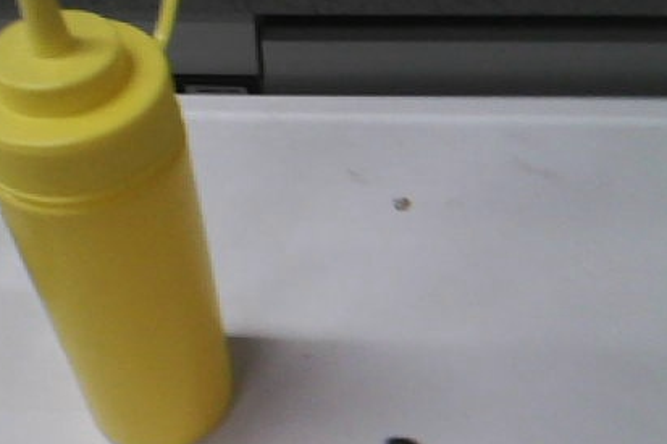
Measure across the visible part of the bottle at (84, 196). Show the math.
Real size ≈ 5.5 cm
Edge pixels: (6, 218), (190, 169)
Size in the image = √((190 − 6)² + (218 − 169)²) = 190 px
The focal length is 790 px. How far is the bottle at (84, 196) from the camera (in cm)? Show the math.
Distance = focal length × real size / size in the image = 790 × 5.5 / 190 = 22.9 cm
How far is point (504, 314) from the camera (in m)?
0.368
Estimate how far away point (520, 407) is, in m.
0.335
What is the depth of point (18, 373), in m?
0.361
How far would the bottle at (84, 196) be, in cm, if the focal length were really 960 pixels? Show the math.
Distance = focal length × real size / size in the image = 960 × 5.5 / 190 = 27.8 cm
